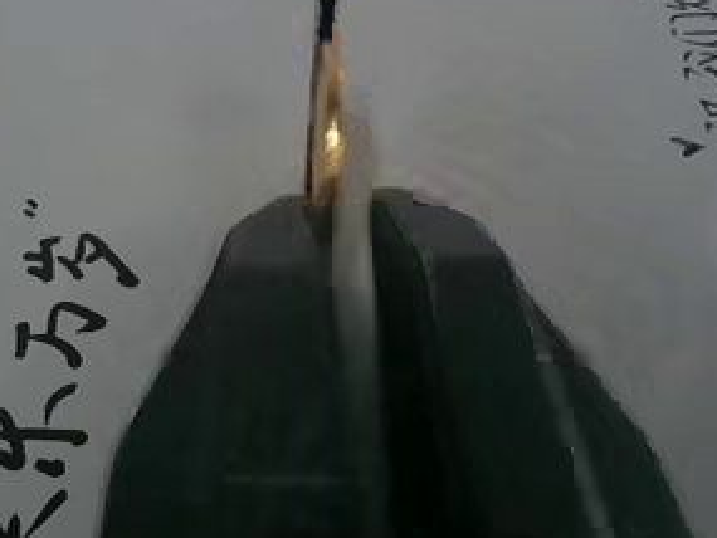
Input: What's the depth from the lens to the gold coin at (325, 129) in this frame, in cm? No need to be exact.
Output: 11 centimetres
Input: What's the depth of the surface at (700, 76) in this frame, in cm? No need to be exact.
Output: 12 centimetres
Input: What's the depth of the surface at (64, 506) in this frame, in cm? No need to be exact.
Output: 9 centimetres
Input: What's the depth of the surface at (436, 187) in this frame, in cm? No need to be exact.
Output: 11 centimetres
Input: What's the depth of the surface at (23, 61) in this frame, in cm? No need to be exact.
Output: 13 centimetres
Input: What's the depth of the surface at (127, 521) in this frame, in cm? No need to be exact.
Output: 6 centimetres
